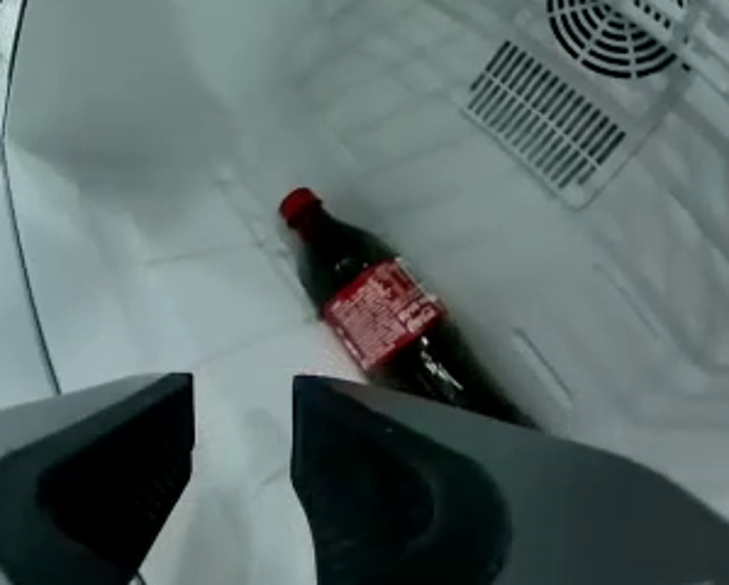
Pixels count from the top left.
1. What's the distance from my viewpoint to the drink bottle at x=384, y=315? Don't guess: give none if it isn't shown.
Around 8.8 in
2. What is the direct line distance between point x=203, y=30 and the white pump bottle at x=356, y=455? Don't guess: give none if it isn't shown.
none
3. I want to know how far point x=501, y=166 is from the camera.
Around 9.0 in
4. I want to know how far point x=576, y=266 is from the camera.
Around 8.8 in
